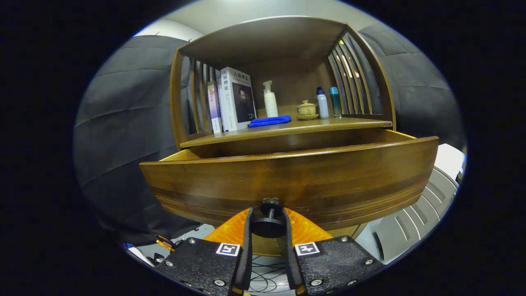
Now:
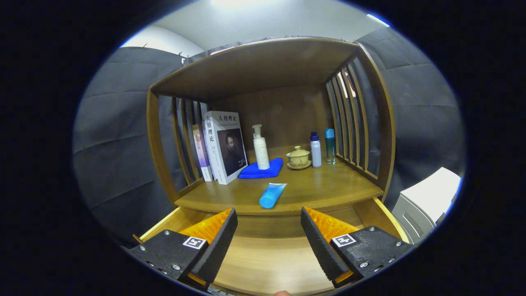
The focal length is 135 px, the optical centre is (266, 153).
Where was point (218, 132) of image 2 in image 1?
[233, 84]
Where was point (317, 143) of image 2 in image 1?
[323, 96]
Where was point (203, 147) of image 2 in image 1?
[216, 100]
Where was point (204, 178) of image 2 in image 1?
[213, 130]
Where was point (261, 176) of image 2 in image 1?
[271, 122]
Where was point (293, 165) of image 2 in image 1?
[302, 114]
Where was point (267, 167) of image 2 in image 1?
[276, 116]
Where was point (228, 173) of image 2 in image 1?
[239, 120]
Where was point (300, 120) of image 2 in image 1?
[306, 83]
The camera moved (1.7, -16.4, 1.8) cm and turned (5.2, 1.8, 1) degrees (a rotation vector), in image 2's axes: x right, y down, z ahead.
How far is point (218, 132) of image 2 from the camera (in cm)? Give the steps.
Match in image 1: (233, 84)
Lens distortion: too large to triangulate
Depth by eye ≈ 41.5 cm
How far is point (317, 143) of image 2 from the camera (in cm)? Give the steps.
Match in image 1: (323, 96)
Lens distortion: too large to triangulate
Depth by eye ≈ 43.8 cm
